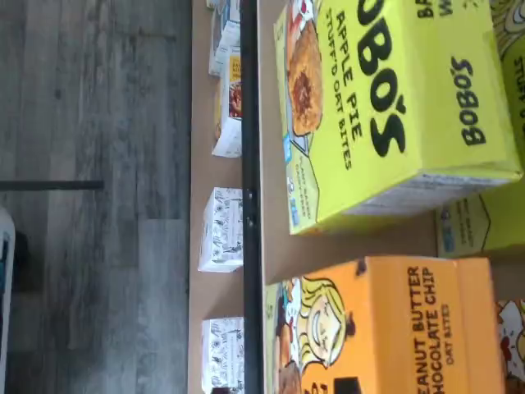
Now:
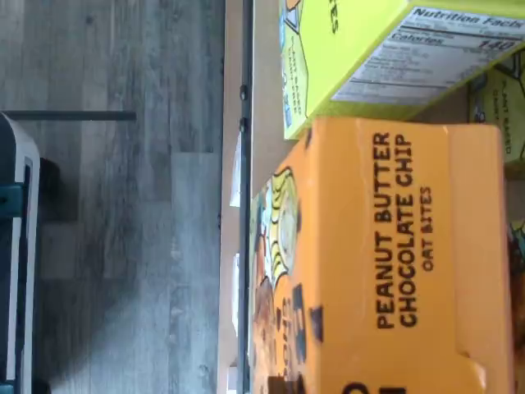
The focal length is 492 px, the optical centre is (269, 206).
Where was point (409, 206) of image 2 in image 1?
[435, 318]
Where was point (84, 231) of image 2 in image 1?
[49, 301]
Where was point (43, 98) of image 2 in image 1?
[10, 168]
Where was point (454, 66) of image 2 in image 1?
[440, 198]
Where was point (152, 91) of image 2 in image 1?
[120, 161]
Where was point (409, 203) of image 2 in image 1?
[435, 317]
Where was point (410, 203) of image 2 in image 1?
[435, 317]
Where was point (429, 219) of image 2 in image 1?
[448, 327]
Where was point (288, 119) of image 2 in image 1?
[295, 219]
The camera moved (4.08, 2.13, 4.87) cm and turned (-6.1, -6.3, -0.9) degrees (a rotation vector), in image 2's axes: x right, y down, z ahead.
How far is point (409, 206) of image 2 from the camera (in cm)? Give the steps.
Same point in image 1: (435, 318)
Lens distortion: small
Without the rotation = (435, 318) rotated by (6.1, 6.3, 0.9) degrees = (493, 271)
Disparity in x = 493 - 409 = 84 px
Pixels from centre = 493 - 269 = 224 px
Depth = (focal length · move right - pixels from centre · move ahead) / disparity = (492 · 4.08 - 224 · 4.87) / 84 = (2007.36 - 1090.88) / 84 = 916.48 / 84 = 10.9 cm
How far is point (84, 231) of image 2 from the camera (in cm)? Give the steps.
Same point in image 1: (49, 301)
Lens distortion: small
Without the rotation = (49, 301) rotated by (6.1, 6.3, 0.9) degrees = (113, 242)
Disparity in x = 113 - 84 = 29 px
Pixels from centre = 113 - 269 = -156 px
Depth = (focal length · move right - pixels from centre · move ahead) / disparity = (492 · 4.08 - (-156) · 4.87) / 29 = (2007.36 - (-759.72)) / 29 = 2767.08 / 29 = 95.4 cm
